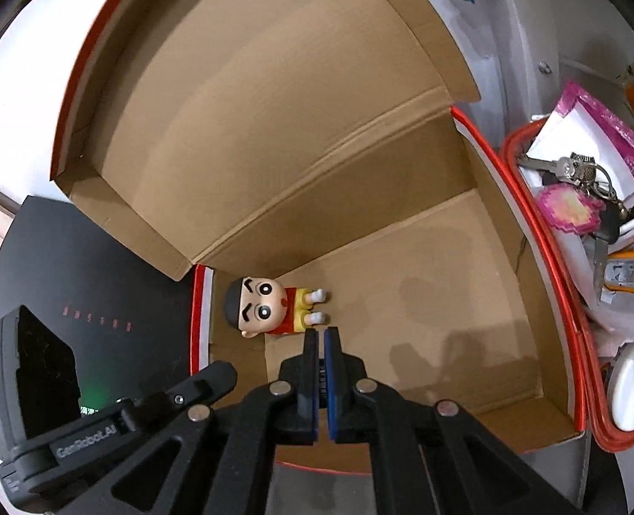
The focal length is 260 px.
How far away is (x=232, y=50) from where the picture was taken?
13.0 centimetres

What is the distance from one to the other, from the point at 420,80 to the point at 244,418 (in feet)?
0.649

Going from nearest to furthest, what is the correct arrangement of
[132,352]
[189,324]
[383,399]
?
1. [383,399]
2. [132,352]
3. [189,324]

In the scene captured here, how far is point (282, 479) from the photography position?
0.758 ft

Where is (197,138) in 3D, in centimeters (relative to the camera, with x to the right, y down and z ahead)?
(-9.7, -9.8, 18.2)

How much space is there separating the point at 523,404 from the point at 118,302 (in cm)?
41.8

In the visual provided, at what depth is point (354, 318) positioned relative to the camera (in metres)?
0.264

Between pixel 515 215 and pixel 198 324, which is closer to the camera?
pixel 515 215

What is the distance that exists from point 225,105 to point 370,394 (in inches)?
7.76

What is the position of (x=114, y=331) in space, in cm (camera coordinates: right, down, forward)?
(-23.5, 8.3, 22.7)

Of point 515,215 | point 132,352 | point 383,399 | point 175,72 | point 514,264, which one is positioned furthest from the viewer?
point 132,352

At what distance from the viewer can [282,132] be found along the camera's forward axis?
0.574 ft

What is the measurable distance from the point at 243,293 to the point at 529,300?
256mm

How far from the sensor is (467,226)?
218mm

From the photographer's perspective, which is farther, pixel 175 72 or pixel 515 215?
pixel 175 72

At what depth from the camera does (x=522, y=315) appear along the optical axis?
164mm

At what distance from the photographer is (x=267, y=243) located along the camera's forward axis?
0.277 m

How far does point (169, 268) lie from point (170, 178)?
0.114 m

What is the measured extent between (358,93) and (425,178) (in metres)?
0.098

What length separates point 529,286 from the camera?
0.136 meters

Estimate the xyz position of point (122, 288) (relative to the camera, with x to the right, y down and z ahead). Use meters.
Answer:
(-0.240, 0.036, 0.256)

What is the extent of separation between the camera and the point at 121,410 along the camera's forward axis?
7.4 centimetres

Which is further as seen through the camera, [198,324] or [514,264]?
[198,324]
